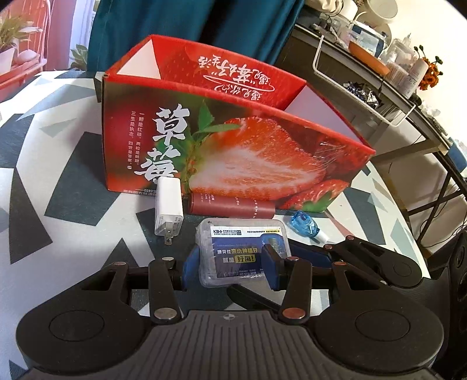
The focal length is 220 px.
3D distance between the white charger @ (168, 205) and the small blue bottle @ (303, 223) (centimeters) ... 17
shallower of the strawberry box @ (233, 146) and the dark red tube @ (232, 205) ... strawberry box
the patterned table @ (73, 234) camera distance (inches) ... 7
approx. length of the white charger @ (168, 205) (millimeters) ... 65
